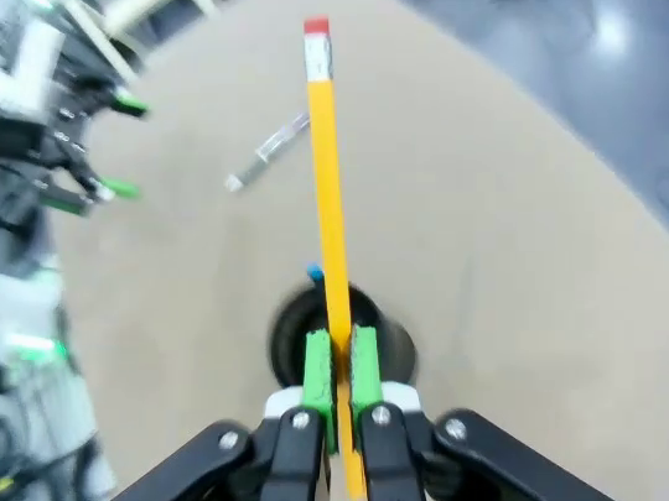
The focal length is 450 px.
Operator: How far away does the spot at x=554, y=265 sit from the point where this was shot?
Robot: I'd estimate 33.6 cm.
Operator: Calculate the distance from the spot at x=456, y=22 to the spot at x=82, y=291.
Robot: Straight line: 152.7 cm.
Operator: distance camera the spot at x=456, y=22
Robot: Close to 148.1 cm.
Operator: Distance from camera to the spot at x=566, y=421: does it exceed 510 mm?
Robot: No
